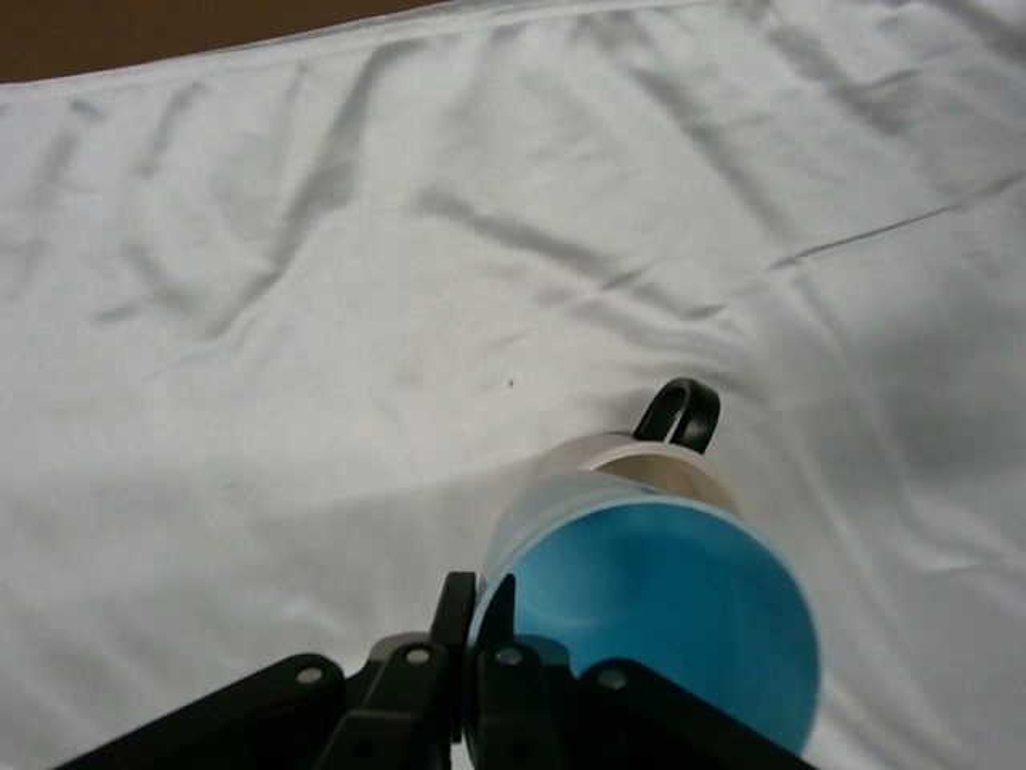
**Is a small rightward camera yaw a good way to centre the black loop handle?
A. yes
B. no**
A

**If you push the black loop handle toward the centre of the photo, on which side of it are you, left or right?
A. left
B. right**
B

